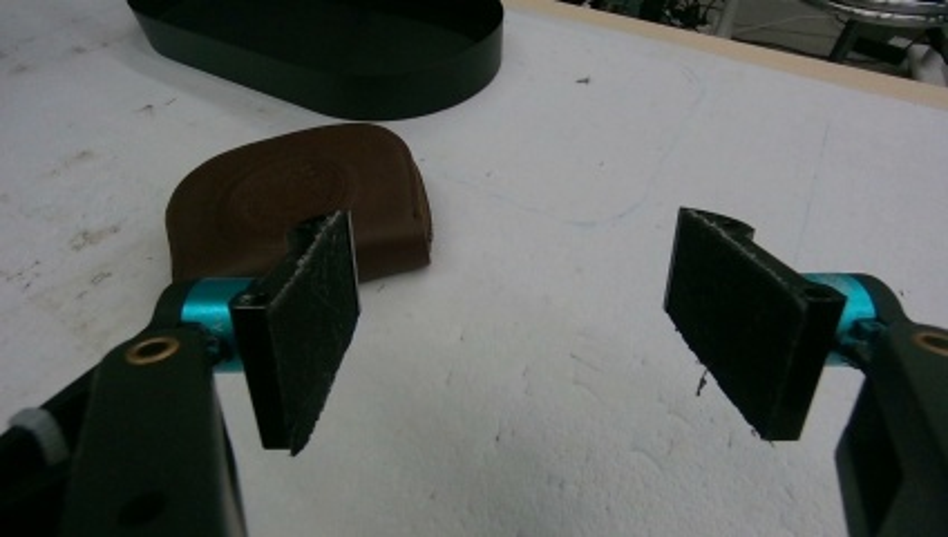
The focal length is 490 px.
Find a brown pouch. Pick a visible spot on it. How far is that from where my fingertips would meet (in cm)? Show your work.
Where the fingertips would meet: pixel (511, 296), depth ≈ 11.2 cm
Brown pouch: pixel (305, 173), depth ≈ 21.1 cm
Forward = object depth − fingertip depth = 21.1 − 11.2 = 9.9 cm
Right of the fingertips ≈ -8.2 cm
Down from the fingertips ≈ -4.8 cm
Straight-line distance = √(forward² + right² + down²) = √(9.9² + (-8.2)² + (-4.8)²) = 13.7 cm
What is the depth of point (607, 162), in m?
0.26
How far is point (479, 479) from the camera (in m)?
0.15
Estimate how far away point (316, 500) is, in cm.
15.2
